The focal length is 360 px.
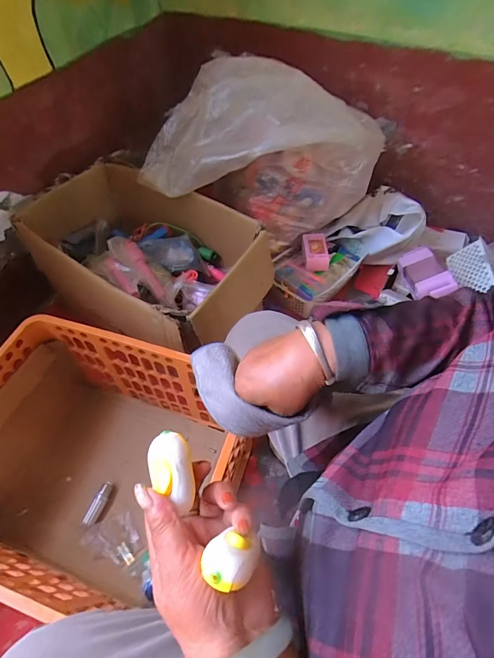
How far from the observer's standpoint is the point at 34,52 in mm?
880

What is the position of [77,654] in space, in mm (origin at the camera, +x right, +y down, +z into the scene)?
(-144, 276, 307)

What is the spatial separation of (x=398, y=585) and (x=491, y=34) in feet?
3.461

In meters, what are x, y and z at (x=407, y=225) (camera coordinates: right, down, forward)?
(0.433, -0.279, 0.976)

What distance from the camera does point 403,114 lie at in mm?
1011

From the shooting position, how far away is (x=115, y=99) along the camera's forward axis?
1096 millimetres

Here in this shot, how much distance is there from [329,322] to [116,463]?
2.334ft

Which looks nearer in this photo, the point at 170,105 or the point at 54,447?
the point at 54,447

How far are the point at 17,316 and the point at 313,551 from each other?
1.086m

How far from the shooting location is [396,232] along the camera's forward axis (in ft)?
3.182

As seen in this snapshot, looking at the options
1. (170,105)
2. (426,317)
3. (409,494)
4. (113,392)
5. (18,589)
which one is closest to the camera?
(409,494)

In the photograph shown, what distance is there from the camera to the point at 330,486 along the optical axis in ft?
0.917

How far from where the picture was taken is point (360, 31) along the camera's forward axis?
941 mm

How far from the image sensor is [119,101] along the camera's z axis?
1.103 metres

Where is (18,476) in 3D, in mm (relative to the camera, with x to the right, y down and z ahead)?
(-469, 303, 744)

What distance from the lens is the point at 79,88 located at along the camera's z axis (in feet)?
3.278

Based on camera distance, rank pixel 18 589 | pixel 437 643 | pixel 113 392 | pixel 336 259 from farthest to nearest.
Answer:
pixel 336 259
pixel 113 392
pixel 18 589
pixel 437 643

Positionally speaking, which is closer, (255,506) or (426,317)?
(426,317)

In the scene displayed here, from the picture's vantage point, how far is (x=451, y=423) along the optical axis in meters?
0.242

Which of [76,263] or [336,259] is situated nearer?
[76,263]

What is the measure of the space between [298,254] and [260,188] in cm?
24.2

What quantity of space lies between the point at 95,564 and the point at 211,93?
3.491 ft

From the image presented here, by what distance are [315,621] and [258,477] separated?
0.585 m
